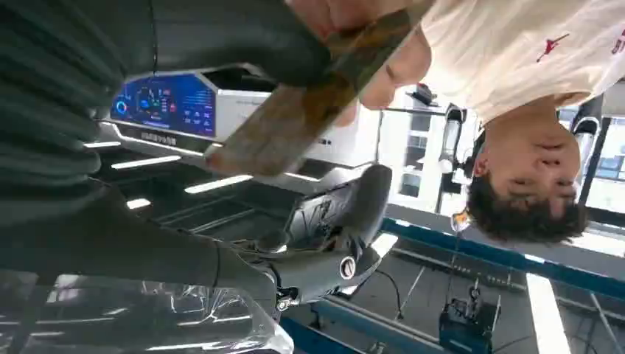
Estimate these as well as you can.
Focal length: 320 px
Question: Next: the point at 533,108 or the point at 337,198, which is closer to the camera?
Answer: the point at 533,108

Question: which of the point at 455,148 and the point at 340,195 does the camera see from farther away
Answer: the point at 340,195

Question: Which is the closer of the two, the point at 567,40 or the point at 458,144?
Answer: the point at 567,40

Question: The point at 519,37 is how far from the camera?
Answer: roughly 1.8 feet

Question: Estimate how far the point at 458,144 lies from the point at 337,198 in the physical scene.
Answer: roughly 5.4 feet

